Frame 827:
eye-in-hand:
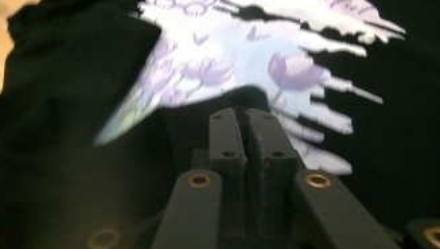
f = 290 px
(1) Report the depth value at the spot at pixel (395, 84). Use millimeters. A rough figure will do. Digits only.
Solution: 171
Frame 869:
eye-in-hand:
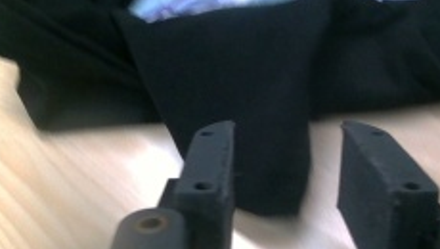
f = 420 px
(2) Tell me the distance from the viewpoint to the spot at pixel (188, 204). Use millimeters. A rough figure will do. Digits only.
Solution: 72
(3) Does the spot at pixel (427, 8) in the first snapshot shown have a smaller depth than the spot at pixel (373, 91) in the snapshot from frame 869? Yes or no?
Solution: no
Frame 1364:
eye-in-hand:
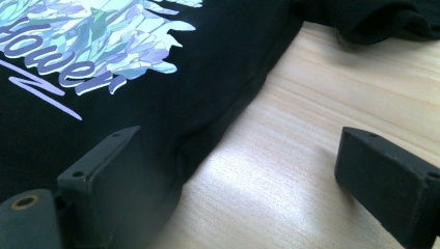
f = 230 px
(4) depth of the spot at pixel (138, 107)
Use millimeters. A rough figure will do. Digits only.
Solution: 111
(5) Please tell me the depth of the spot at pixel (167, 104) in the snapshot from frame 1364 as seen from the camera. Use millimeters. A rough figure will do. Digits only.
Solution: 112
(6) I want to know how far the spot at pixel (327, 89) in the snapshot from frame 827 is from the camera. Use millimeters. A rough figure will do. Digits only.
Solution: 177
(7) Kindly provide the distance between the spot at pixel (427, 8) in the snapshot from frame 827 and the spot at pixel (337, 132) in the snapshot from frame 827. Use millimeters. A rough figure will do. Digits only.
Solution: 124
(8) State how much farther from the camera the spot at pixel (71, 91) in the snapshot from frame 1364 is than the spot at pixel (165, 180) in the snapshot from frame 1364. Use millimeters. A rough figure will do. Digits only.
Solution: 30
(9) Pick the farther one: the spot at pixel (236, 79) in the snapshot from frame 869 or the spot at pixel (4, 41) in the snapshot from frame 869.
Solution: spot at pixel (4, 41) in the snapshot from frame 869
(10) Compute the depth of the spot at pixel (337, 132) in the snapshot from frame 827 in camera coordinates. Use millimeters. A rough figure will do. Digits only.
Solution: 160
